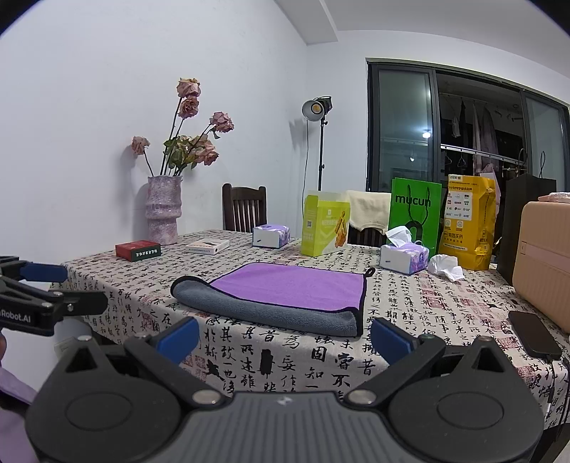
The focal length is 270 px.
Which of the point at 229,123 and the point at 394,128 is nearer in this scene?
the point at 229,123

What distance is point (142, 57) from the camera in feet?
2.19

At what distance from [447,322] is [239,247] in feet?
2.25

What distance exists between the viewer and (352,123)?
213.0cm

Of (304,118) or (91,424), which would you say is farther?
(304,118)

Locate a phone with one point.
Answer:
(534, 335)

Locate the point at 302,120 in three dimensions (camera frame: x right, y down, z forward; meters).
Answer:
(0.154, -1.270, 2.231)

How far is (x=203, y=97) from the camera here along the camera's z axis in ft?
3.41

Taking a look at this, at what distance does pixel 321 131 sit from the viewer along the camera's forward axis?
204.1 cm

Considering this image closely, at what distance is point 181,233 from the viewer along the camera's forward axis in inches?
43.04

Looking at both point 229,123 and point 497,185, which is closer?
point 229,123

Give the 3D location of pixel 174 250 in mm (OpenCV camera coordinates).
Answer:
(-358, -21, 792)

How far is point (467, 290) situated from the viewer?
1.713 ft

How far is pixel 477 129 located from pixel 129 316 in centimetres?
391.8

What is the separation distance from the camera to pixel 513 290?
0.51 m

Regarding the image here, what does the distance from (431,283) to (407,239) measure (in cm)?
16.3

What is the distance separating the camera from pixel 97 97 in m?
0.57

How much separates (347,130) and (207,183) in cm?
154.1
